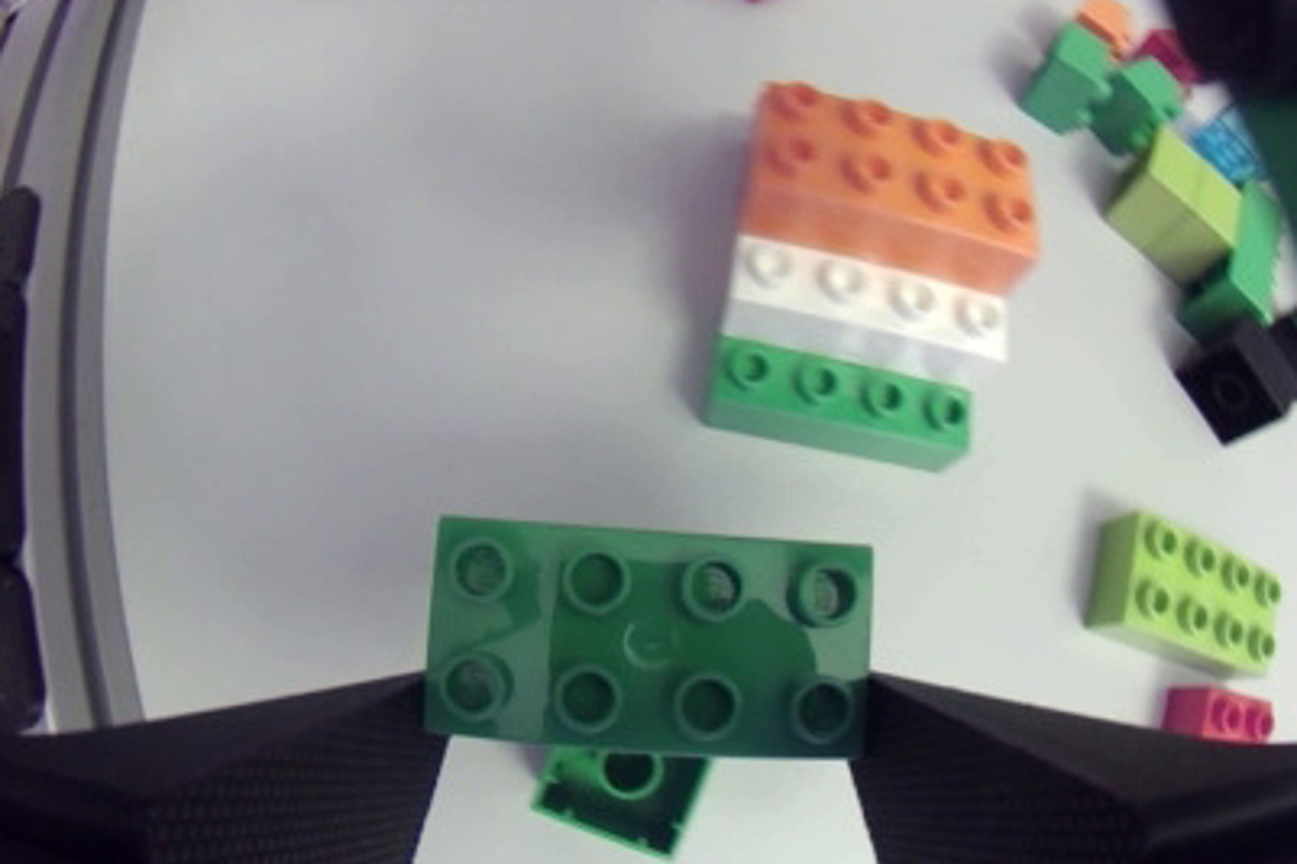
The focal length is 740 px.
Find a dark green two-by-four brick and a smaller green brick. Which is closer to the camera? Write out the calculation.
Dark green two-by-four brick: pixel (658, 639), depth ≈ 11.0 cm
Smaller green brick: pixel (625, 791), depth ≈ 14.1 cm
Comparison: 11.0 < 14.1
Answer: dark green two-by-four brick
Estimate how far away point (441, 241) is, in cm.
19.1
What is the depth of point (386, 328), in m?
0.18
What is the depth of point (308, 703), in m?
0.08
